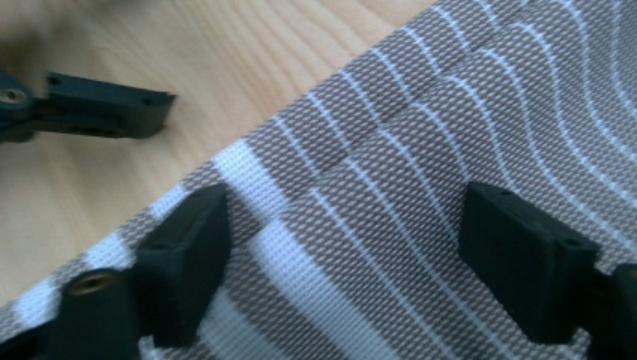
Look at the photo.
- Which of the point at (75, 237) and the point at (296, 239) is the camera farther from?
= point at (75, 237)
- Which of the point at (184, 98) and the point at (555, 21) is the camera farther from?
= point at (184, 98)
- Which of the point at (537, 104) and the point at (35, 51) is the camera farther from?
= point at (35, 51)
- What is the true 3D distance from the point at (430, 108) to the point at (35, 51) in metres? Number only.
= 0.198
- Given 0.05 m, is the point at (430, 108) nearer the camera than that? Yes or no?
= No
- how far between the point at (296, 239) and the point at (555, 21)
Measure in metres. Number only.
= 0.106
